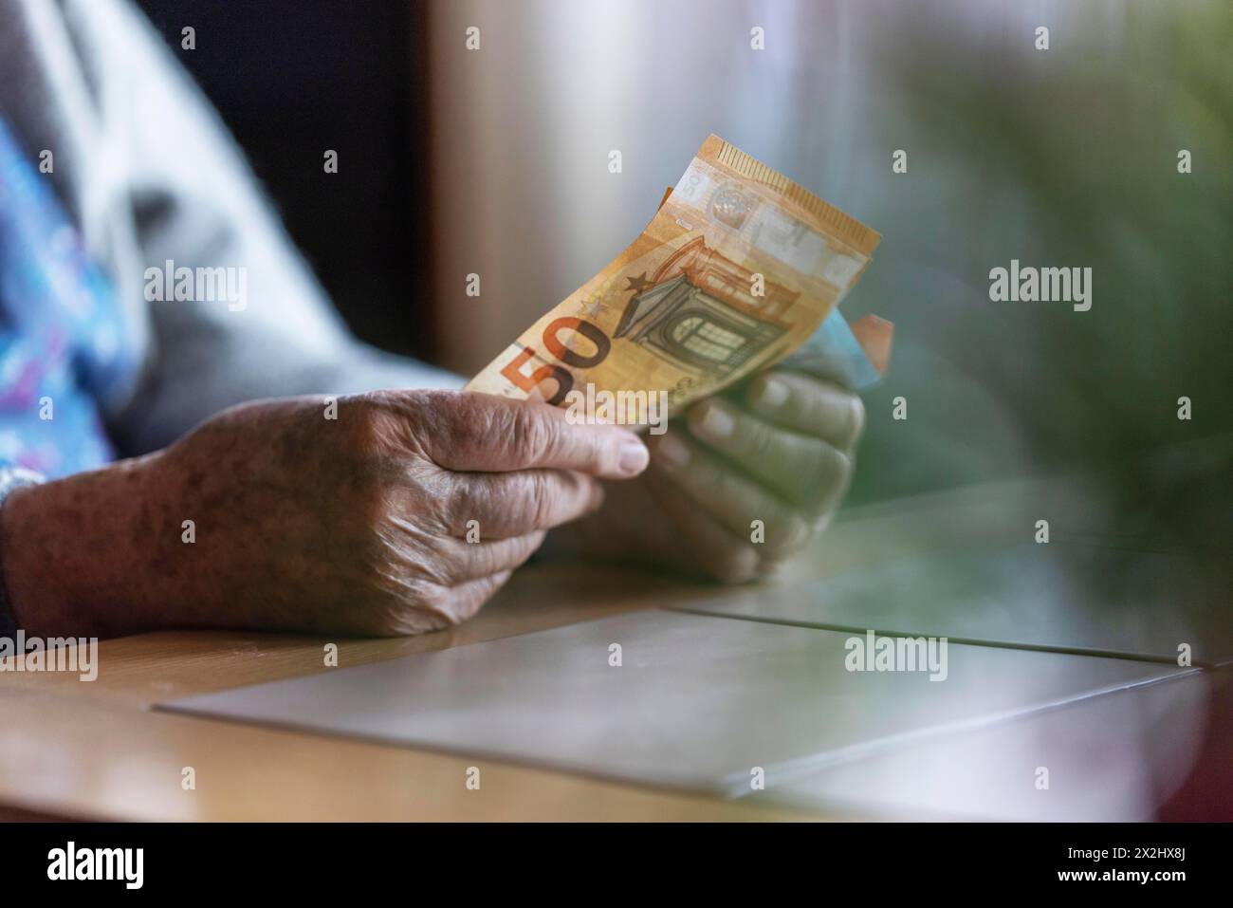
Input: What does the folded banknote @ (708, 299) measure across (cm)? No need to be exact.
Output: 7 cm
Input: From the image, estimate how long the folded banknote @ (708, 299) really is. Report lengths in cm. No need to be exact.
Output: 16 cm
